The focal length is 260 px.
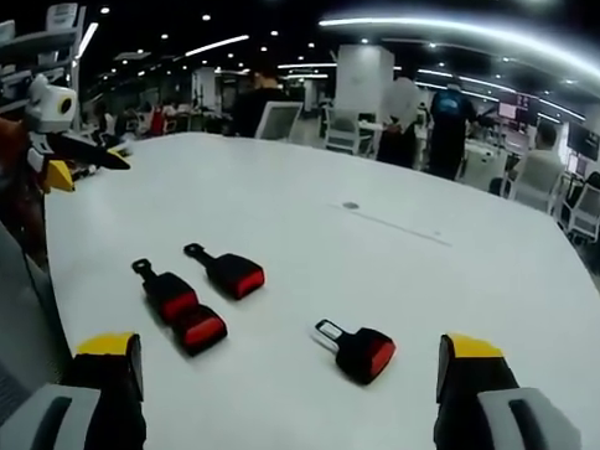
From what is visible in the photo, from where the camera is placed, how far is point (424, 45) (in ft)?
12.889

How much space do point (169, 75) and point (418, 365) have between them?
23.425 ft

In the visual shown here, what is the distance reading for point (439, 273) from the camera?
1.264ft

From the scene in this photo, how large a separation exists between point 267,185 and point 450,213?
518 mm

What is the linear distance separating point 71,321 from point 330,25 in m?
5.718

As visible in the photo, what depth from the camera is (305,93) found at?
18.235ft

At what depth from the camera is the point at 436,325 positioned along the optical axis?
0.282m

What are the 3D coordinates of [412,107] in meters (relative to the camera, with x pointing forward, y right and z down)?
(2.320, 1.165, -1.195)

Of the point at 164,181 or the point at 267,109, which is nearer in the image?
the point at 164,181

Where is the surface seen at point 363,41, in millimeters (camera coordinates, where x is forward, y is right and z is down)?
(4430, 1419, -3846)

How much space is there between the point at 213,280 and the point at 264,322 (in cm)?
10.0

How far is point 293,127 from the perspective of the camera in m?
1.769

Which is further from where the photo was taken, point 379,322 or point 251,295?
point 251,295

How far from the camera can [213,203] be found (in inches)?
23.20

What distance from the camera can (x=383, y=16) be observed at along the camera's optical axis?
11.276ft

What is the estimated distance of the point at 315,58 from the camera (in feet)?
16.754

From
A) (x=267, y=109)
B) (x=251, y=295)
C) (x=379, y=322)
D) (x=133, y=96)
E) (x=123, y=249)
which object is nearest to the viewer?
(x=379, y=322)

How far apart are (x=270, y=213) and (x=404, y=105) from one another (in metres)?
2.431

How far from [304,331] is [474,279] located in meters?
0.307

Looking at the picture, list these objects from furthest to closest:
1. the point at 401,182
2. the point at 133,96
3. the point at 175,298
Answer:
the point at 133,96, the point at 401,182, the point at 175,298

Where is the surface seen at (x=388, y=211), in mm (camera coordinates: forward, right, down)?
(606, 213, -33)

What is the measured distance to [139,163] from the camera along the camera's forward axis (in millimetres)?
995

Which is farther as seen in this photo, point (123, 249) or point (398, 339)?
point (123, 249)
